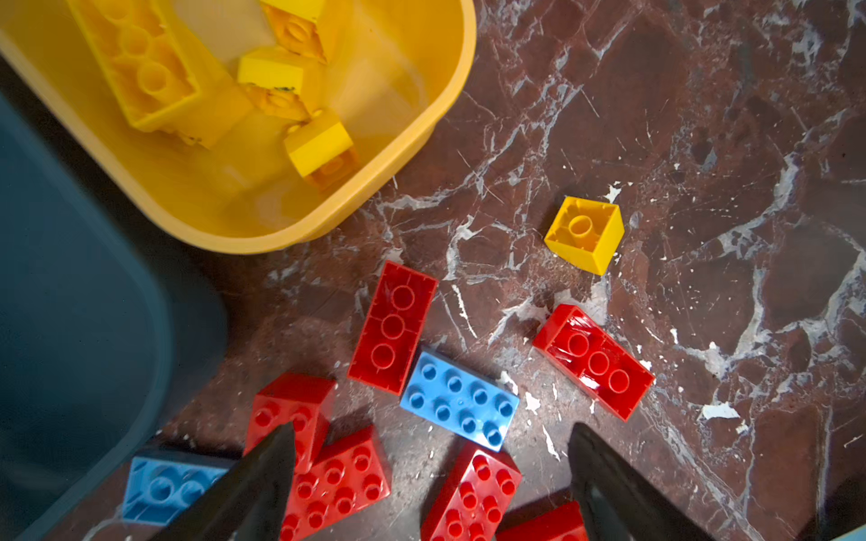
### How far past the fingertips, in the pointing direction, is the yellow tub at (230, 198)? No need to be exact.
Around 11 centimetres to go.

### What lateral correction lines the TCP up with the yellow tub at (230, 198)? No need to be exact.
Around 11 centimetres to the left.

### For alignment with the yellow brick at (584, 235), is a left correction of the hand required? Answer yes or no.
No.

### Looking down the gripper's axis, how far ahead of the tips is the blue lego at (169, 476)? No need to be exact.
About 4 centimetres along the axis.

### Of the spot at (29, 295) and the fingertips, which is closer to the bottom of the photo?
The fingertips are closer to the bottom edge than the spot at (29, 295).

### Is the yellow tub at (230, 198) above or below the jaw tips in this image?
The yellow tub at (230, 198) appears above the jaw tips in the image.

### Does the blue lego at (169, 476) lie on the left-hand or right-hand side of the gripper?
Should be left.

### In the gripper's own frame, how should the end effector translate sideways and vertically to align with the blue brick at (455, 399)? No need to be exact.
The gripper should go 2 centimetres to the right and 5 centimetres down.

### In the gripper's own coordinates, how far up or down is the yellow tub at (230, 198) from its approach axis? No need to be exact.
It's 4 centimetres up.

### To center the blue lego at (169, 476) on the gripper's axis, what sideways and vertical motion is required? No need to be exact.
To line the gripper up with the blue lego at (169, 476) in its own frame, it should move 14 centimetres to the left and 8 centimetres down.

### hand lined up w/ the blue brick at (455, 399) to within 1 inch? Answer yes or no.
No.

